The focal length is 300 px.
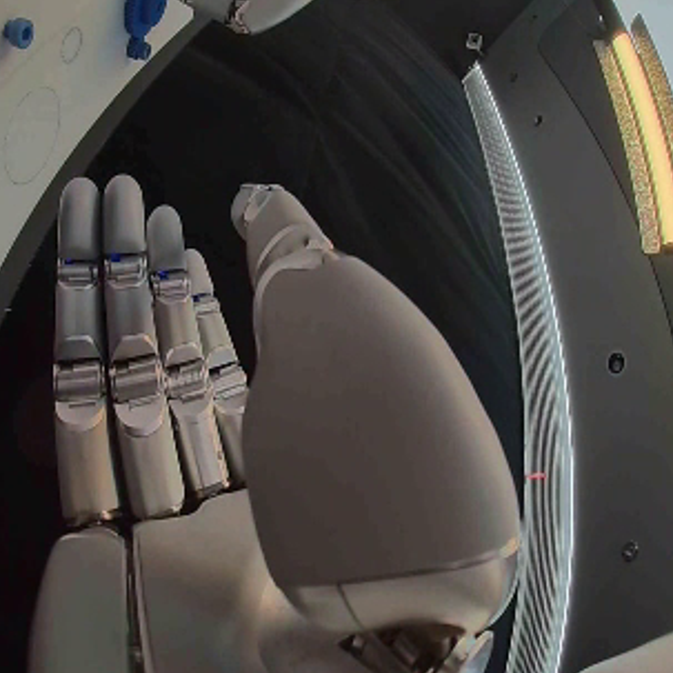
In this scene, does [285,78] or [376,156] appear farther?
[376,156]

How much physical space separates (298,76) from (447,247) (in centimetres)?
88.1

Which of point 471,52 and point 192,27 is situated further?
point 471,52

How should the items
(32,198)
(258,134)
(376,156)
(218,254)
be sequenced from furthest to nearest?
1. (376,156)
2. (258,134)
3. (218,254)
4. (32,198)

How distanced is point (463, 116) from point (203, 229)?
2742 mm

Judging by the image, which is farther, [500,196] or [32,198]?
[500,196]

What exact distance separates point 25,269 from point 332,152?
0.890 metres

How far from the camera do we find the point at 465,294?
1357mm

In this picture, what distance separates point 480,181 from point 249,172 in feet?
6.851

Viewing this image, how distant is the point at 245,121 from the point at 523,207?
2.169m

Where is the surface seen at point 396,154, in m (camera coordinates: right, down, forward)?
(0.283, -0.637, 1.225)

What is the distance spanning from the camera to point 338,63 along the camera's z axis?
44.22 inches

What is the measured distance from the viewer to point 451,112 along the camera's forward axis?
7.019ft

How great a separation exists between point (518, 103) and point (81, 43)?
3.124 metres

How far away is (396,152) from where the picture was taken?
122.8cm

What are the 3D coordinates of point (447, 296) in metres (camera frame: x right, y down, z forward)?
(0.467, -0.128, 1.215)

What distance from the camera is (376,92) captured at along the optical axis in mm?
1283

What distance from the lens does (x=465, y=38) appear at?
2.462m

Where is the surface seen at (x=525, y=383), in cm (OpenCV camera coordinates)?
(115.9, 23.8, 165.8)

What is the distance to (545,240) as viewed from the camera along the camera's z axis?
5.933ft

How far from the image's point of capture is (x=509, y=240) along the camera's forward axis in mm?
2049

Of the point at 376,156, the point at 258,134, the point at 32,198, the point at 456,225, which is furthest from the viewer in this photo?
the point at 456,225

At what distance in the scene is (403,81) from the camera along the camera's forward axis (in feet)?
5.235
